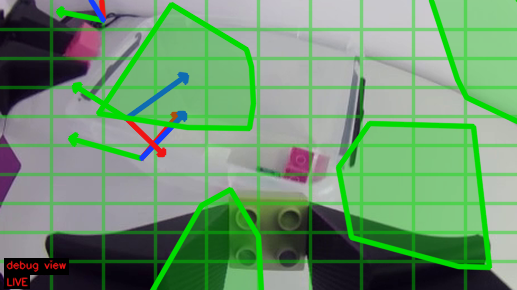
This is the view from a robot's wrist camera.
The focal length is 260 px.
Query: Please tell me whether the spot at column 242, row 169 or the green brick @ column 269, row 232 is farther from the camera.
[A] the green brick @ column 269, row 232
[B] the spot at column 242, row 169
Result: B
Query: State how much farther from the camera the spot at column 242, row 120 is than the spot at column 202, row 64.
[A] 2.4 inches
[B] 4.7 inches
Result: A
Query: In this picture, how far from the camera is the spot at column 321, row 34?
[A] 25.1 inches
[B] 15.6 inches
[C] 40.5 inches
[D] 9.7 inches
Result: D
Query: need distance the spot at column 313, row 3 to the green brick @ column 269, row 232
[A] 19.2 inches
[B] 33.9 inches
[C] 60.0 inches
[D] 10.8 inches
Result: A
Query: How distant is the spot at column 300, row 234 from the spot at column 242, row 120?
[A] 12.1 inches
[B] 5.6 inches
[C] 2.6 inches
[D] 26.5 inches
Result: A
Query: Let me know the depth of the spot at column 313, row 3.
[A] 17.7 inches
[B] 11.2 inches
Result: A
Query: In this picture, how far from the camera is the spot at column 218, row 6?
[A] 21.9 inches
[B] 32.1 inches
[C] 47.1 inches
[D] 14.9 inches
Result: A
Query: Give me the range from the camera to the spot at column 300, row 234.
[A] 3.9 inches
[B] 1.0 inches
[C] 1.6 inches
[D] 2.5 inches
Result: A
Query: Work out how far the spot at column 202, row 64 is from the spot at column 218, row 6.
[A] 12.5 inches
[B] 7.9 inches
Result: A
